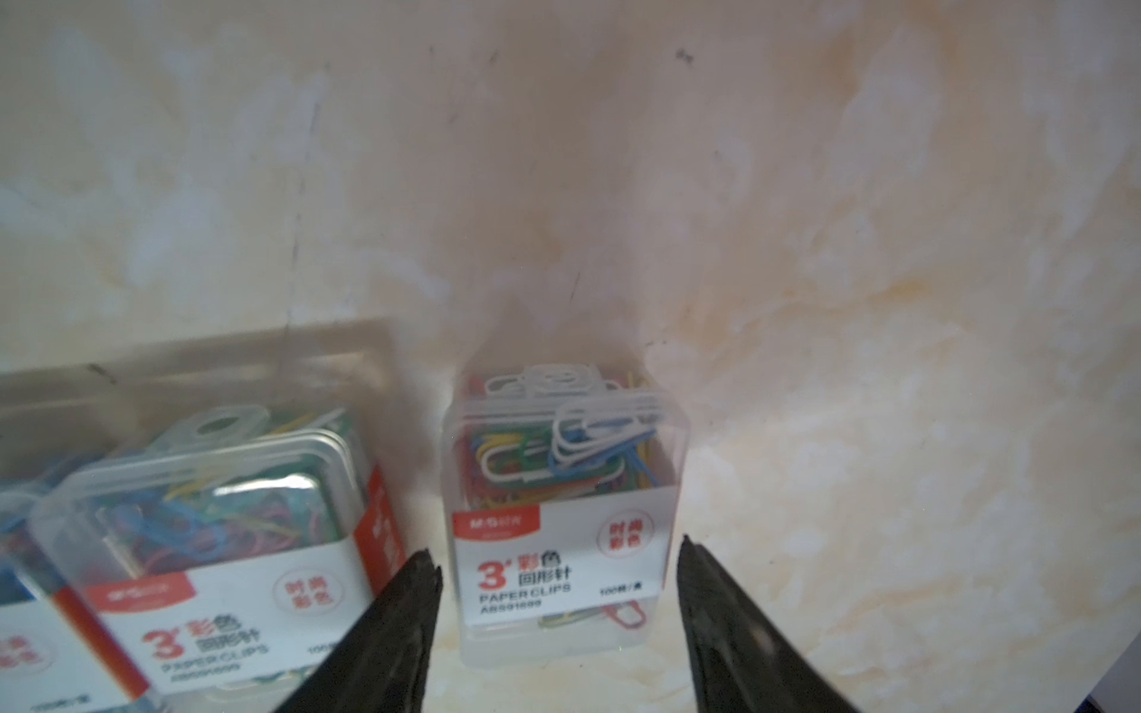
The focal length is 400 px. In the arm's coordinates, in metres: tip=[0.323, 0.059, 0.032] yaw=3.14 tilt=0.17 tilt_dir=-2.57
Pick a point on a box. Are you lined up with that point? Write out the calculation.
Box: at (564, 439)
Spot straight below the gripper: (560, 573)
Gap right in the picture ≈ 0.000 m
Gap up in the picture ≈ 0.036 m
Picture right, in the arm's axes = (cos(yaw), sin(yaw)) = (cos(3.14), sin(3.14)) = (-1.000, 0.002)
Picture up, in the arm's axes = (-sin(yaw), cos(yaw)) = (-0.002, -1.000)
Move = gap right · picture right + gap up · picture up = 0.000 · (-1.000, 0.002) + 0.036 · (-0.002, -1.000) = (0.000, -0.036) m
Target = tip + move = (0.323, 0.059) + (0.000, -0.036) = (0.323, 0.023) m
Length of the move = √(0.000² + (-0.036)²) = 0.036 m
Lined up (within 0.02 m)? 0.036 ≥ 0.02, so no
